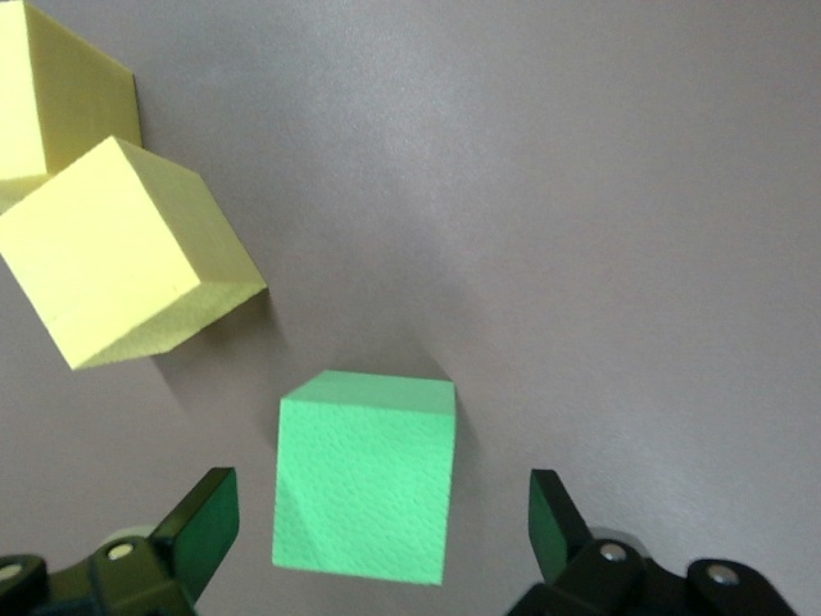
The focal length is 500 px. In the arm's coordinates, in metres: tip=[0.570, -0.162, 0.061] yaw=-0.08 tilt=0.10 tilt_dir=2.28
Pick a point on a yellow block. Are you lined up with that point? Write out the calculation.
Yellow block: pixel (67, 96)
Where the gripper would land: (385, 495)
Offset right in the image ≈ -0.124 m
Offset up in the image ≈ 0.149 m
Image right, in the arm's axes = (cos(yaw), sin(yaw)) = (cos(-0.08), sin(-0.08)) = (0.997, -0.080)
Image up, in the arm's axes = (-sin(yaw), cos(yaw)) = (0.080, 0.997)
Move = offset right × image right + offset up × image up = -0.124 × (0.997, -0.080) + 0.149 × (0.080, 0.997) = (-0.112, 0.158) m
New position = tip + move = (0.570, -0.162) + (-0.112, 0.158) = (0.458, -0.004) m
Length of the move = √((-0.112)² + 0.158²) = 0.194 m
Lined up (within 0.02 m)? 0.194 ≥ 0.02, so no
